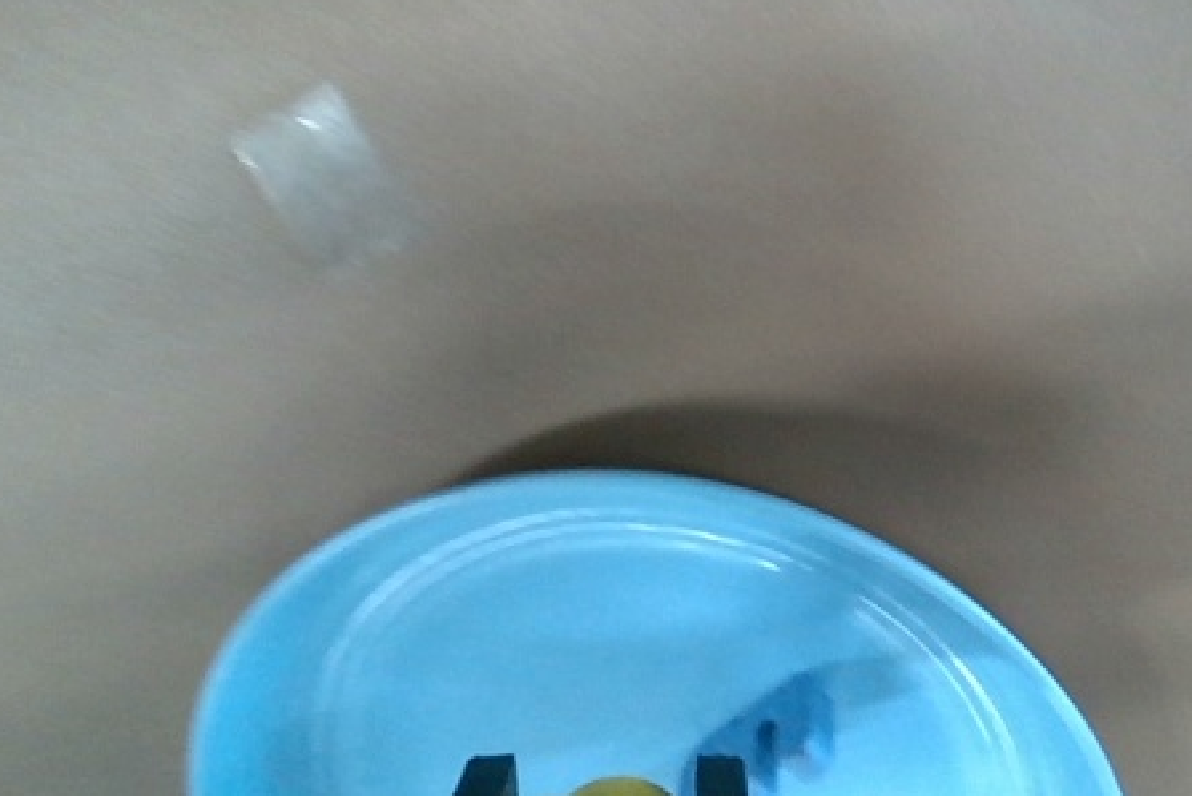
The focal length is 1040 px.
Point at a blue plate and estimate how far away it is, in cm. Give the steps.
Location: (584, 624)
Endpoints: (207, 689), (1094, 742)
Size in the image = sqrt((1094 - 207)^2 + (742 - 689)^2) = 889 px
True size ≈ 17.0 cm
Distance from the camera = focal length * true size / size in the image = 1040 * 17.0 / 889 = 19.9 cm
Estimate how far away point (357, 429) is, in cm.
20.7
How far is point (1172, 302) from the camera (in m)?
0.176
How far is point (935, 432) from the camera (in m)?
0.190
